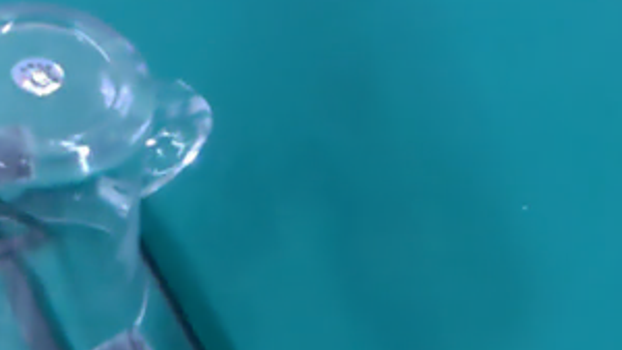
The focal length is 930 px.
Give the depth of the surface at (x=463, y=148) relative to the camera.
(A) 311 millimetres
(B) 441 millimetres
B
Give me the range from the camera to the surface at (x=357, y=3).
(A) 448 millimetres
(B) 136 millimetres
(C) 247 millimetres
A
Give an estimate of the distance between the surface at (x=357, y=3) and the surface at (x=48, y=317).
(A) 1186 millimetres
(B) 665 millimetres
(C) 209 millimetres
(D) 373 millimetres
C
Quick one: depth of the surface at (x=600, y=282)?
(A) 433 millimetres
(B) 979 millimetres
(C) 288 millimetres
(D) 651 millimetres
A
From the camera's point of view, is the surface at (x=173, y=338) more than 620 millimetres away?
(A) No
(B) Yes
A
